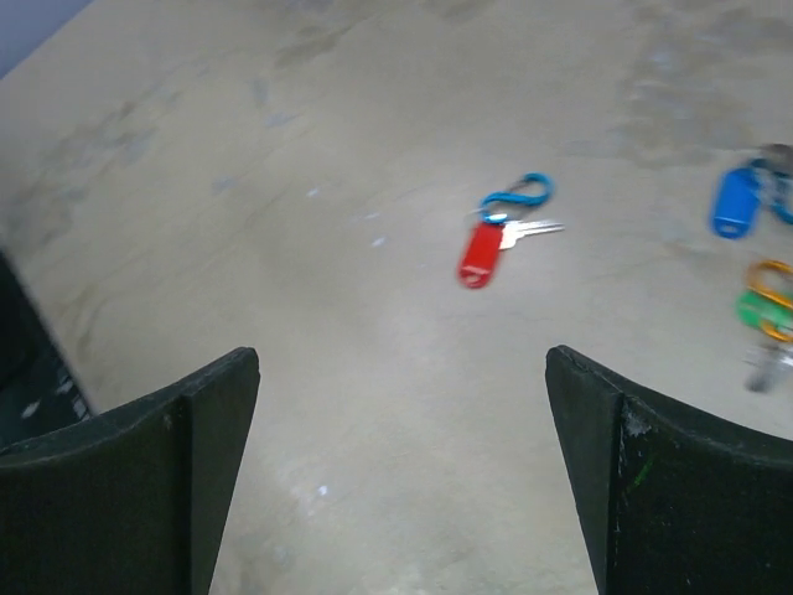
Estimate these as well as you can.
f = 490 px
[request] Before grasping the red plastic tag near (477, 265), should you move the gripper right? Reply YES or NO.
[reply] YES
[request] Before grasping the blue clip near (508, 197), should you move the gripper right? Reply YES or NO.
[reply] YES
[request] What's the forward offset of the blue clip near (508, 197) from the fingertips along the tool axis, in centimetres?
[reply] 17.4 cm
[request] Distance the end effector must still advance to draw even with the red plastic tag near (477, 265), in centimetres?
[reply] 13.4 cm
